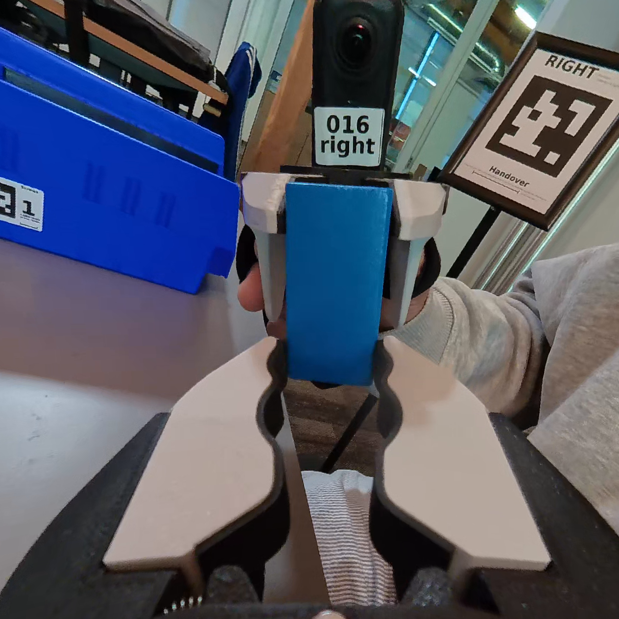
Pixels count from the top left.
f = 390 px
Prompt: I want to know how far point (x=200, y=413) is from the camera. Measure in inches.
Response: Somewhere near 3.6 in.

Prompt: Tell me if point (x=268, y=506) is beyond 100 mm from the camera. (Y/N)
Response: N

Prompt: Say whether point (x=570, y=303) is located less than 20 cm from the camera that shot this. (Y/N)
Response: N

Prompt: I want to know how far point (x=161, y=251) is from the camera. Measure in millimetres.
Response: Close to 330 mm.

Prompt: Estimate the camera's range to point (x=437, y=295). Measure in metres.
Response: Approximately 0.332 m.

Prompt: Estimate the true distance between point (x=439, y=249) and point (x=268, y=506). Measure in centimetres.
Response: Estimated: 320.5 cm.

